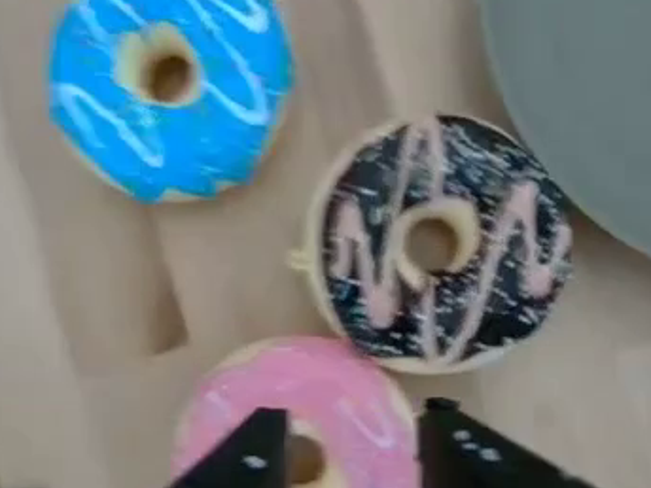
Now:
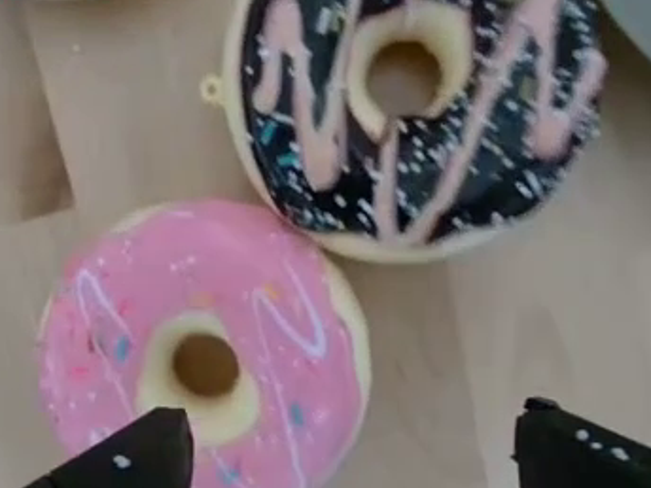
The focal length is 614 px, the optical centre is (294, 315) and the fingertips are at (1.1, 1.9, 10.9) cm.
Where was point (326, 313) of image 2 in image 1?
[391, 415]
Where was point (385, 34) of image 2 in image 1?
[417, 217]
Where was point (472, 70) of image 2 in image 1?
[480, 242]
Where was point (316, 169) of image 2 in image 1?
[378, 314]
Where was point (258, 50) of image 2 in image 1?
[332, 237]
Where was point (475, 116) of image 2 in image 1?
[487, 272]
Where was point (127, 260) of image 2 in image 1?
[244, 384]
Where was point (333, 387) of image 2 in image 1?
[400, 470]
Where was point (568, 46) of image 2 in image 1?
[544, 223]
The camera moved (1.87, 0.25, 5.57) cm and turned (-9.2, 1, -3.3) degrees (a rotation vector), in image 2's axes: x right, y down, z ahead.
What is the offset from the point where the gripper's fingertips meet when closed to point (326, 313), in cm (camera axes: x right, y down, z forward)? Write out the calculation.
In image 1: (391, 415)
Lens distortion: small
With the camera's turn undone = (391, 415) rotated by (9.2, -1, 3.3) degrees = (376, 320)
Parallax in x = 376 - 326 = 50 px
Pixels from centre = 376 - 294 = 82 px
Depth = (focal length × move right - pixels from centre × move ahead) / parallax = (614 × 1.87 - 82 × 5.57) / 50 = (1148.18 - 456.74) / 50 = 691.44 / 50 = 13.8 cm
Right of the camera = (x - centre x) × depth / focal length = (326 - 294) × 13.8 / 614 = 0.7 cm
Down from the camera = (y - centre y) × depth / focal length = (313 - 315) × 13.8 / 614 = 0.0 cm
Offset = (right, down, depth) - fingertips = (0.7, 0.0, 13.8) - (1.1, 1.9, 10.9) = (-0.4, -1.9, 2.9) cm
Between the fingers? no
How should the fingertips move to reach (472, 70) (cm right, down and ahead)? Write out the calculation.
In image 1: (480, 242)
Lens distortion: small
With the camera's turn undone = (480, 242) rotated by (9.2, -1, 3.3) degrees = (481, 151)
Parallax in y = 151 - 70 = 81 px
Pixels from centre = 151 - 315 = -164 px
Depth = (focal length × move down - pixels from centre × move ahead) / parallax = (614 × 0.25 - (-164) × 5.57) / 81 = (153.5 - (-913.48)) / 81 = 1066.98 / 81 = 13.2 cm
Right of the camera = (x - centre x) × depth / focal length = (472 - 294) × 13.2 / 614 = 3.8 cm
Down from the camera = (y - centre y) × depth / focal length = (70 - 315) × 13.2 / 614 = -5.3 cm
Offset = (right, down, depth) - fingertips = (3.8, -5.3, 13.2) - (1.1, 1.9, 10.9) = (2.7, -7.2, 2.3) cm
Between the fingers? no
